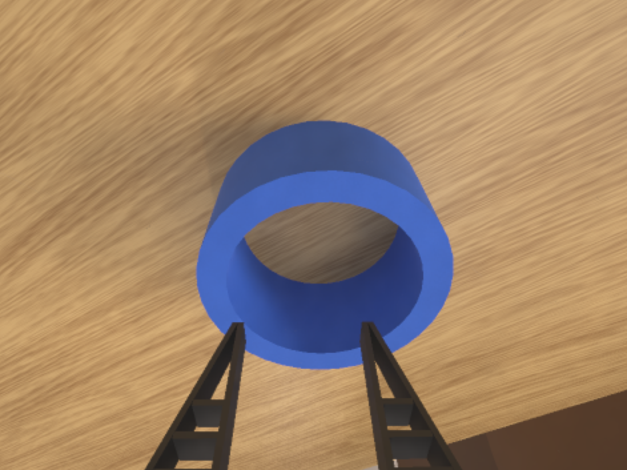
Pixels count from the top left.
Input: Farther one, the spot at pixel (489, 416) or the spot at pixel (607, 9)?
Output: The spot at pixel (489, 416).
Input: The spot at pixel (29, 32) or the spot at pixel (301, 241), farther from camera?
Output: The spot at pixel (301, 241).
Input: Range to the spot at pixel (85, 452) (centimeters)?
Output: Approximately 30.9cm.
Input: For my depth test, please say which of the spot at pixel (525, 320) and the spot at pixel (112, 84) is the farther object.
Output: The spot at pixel (525, 320).
